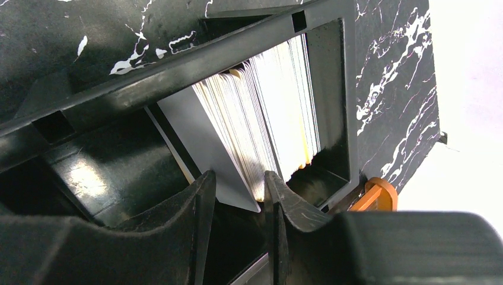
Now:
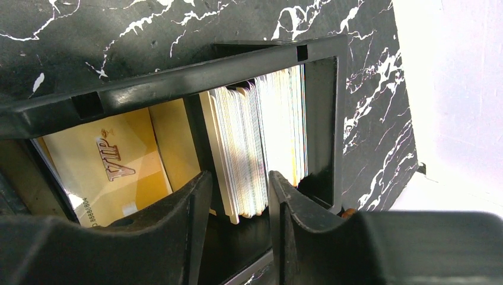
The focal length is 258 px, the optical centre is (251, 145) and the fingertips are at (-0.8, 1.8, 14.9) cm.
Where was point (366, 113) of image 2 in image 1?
[392, 79]
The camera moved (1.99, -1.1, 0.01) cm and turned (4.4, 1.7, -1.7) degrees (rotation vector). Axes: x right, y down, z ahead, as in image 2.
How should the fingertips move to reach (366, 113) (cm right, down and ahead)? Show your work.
Same point in image 1: (392, 79)
Lens distortion: small
With the camera's turn undone = (392, 79) rotated by (-4.4, -1.7, 1.7) degrees = (382, 105)
Shift in x = 382 − 366 = 16 px
Pixels from centre = 382 − 251 = 131 px
Depth = (focal length × move right − pixels from centre × move ahead) / shift = (258 × 1.99 − 131 × 0.01) / 16 = (513.42 − 1.31) / 16 = 512.11 / 16 = 32.0 cm
Right of the camera = (x − centre x) × depth / focal length = (366 − 251) × 32.0 / 258 = 14.3 cm
Down from the camera = (y − centre y) × depth / focal length = (113 − 145) × 32.0 / 258 = -4.0 cm
From the fingertips = (right, down, depth) − fingertips = (14.3, -4.0, 32.0) − (-0.8, 1.8, 14.9) = (15.1, -5.8, 17.1) cm
If I closed now, would that point be between the fingertips? no
